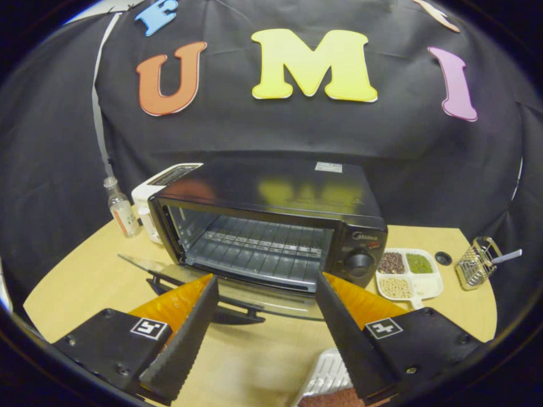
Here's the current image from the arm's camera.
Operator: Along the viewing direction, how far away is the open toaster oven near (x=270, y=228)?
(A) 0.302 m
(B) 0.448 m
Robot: (B)
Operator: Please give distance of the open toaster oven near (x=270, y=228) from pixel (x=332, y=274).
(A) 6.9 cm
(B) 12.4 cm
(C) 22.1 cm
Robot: (C)
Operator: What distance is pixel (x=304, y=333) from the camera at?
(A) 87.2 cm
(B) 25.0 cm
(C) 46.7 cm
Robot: (B)
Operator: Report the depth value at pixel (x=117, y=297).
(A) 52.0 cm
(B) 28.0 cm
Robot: (B)
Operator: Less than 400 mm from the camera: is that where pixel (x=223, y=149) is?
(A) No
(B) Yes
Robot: (A)
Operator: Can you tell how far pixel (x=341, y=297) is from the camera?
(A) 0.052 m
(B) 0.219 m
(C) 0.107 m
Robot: (C)
